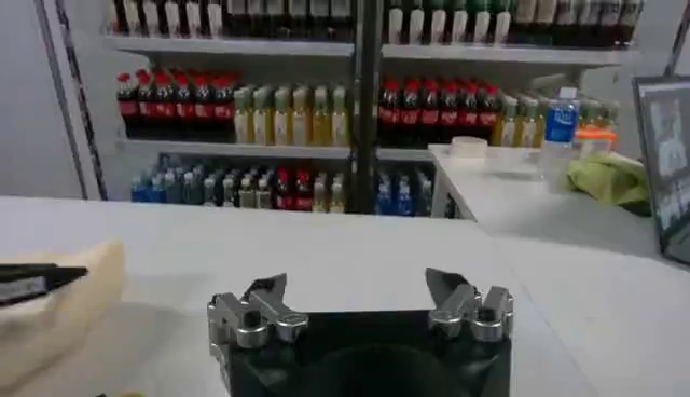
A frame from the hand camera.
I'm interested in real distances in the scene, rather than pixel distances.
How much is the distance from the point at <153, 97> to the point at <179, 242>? Just about 102.1 cm.
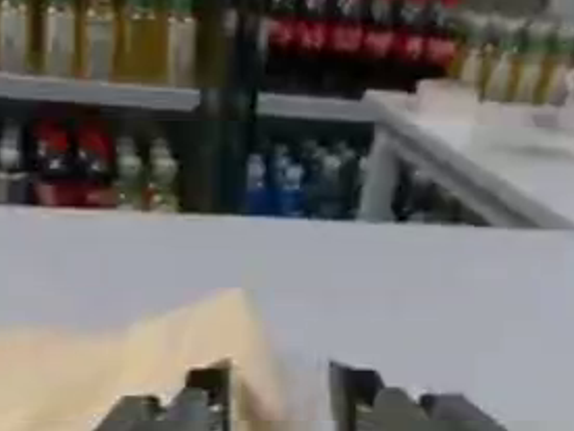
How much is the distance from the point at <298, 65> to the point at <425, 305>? Just about 94.0 cm.
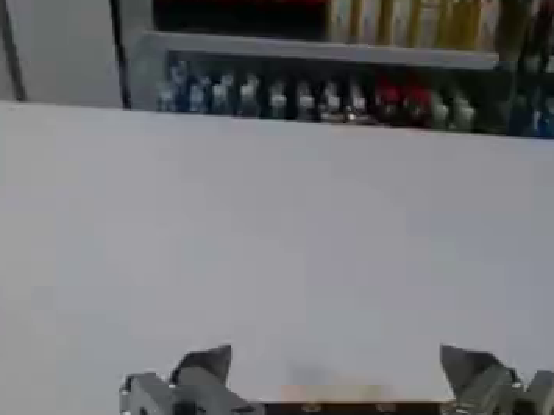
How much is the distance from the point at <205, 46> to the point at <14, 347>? Just about 108.8 cm.
